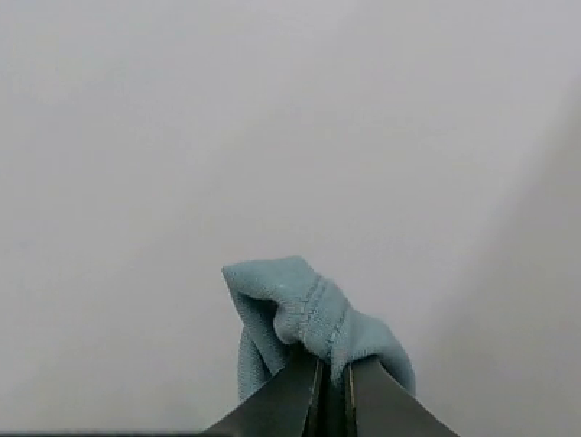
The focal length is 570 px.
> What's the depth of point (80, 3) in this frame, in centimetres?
43.0 centimetres
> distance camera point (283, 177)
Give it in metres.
0.433 metres
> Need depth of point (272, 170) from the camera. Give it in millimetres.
433 millimetres
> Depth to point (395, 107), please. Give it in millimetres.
407 millimetres
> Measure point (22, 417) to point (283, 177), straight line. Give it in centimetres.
34.5 centimetres
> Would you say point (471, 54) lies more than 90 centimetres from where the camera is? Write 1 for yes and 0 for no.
0
